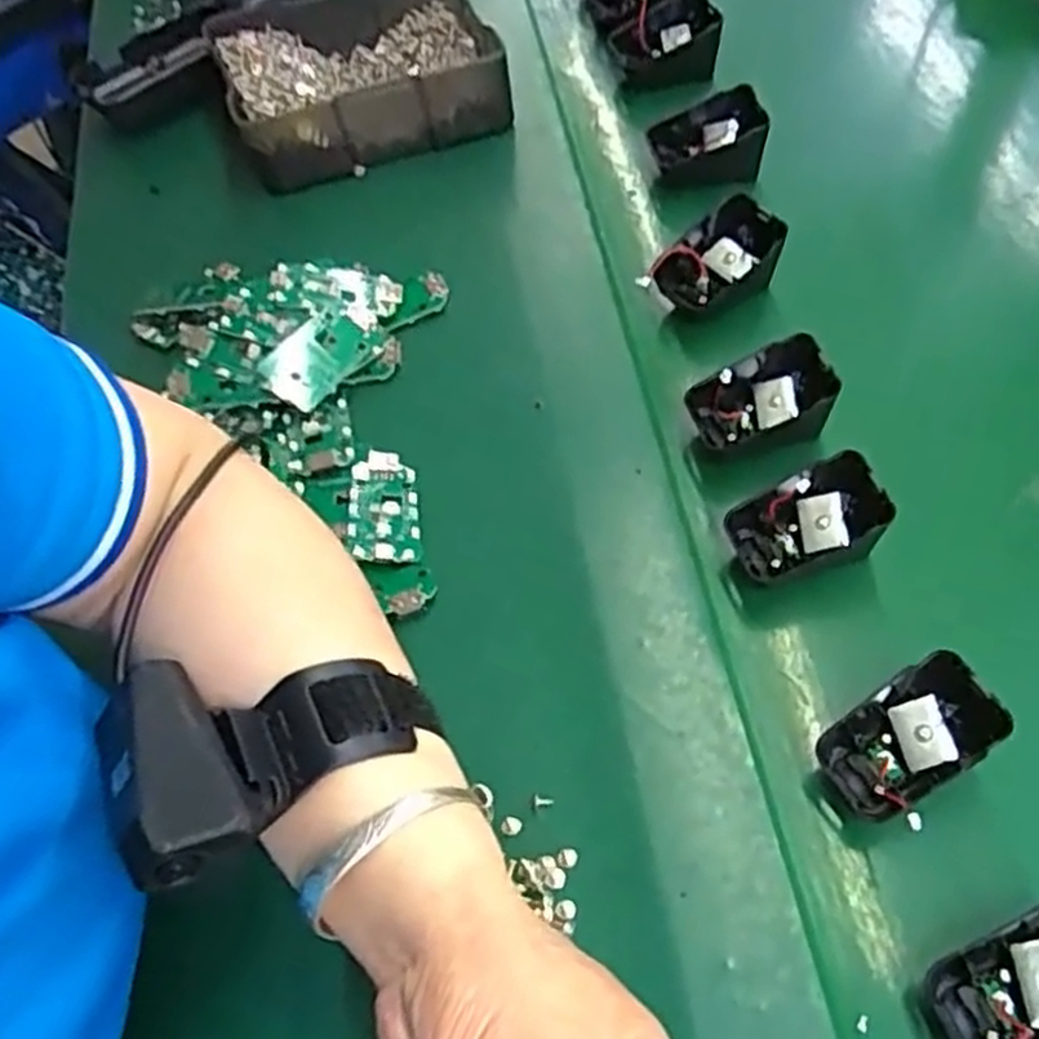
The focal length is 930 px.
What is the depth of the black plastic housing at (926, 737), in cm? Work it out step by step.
Edges: (829, 803), (980, 684)
Real span ≈ 7.8 cm
Span in pixels = sqrt((980 - 829)^2 + (803 - 684)^2) = 192 px
Depth = focal length * real span / span in pixels = 930 * 7.8 / 192 = 37.8 cm
